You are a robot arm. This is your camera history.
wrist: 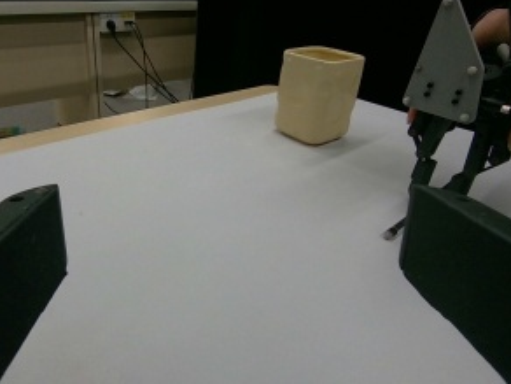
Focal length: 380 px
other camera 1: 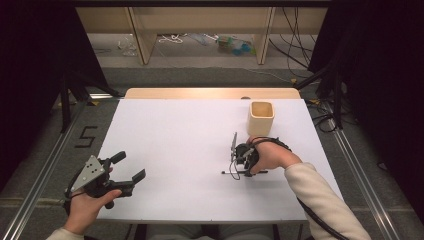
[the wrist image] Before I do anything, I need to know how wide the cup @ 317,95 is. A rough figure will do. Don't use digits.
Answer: Ten centimetres
